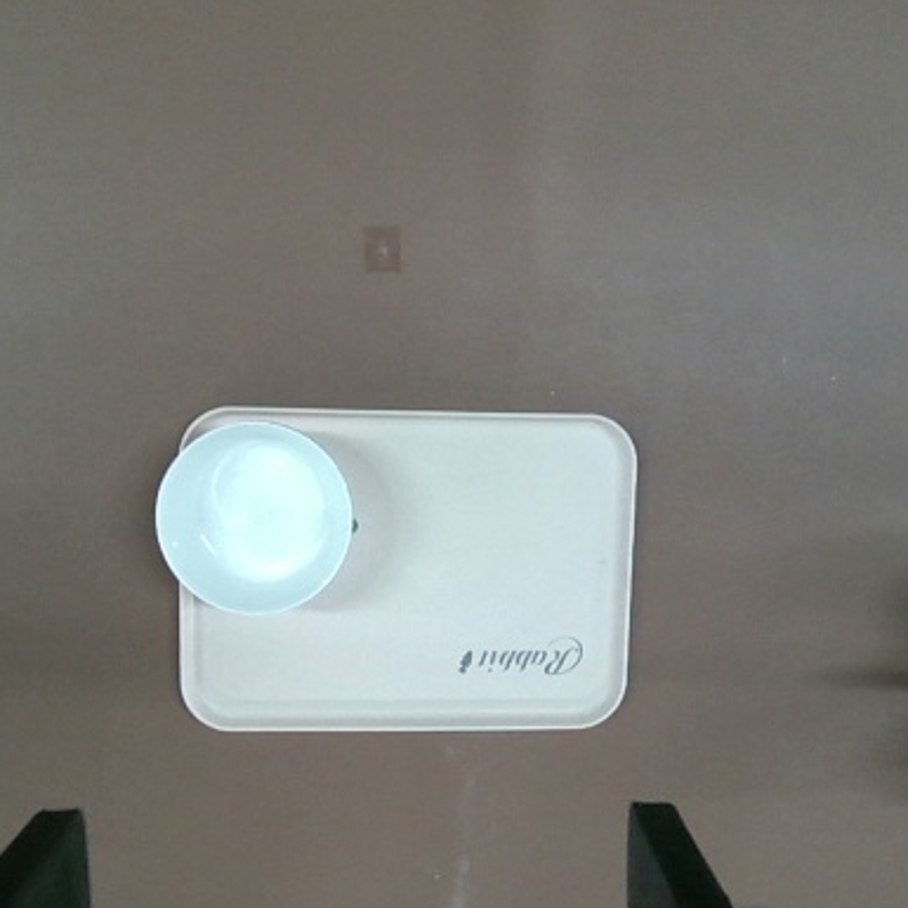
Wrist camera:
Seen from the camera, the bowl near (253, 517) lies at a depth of 0.59 meters.
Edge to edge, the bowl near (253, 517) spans 0.12 meters.
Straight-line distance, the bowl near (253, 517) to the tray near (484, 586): 0.16 meters.
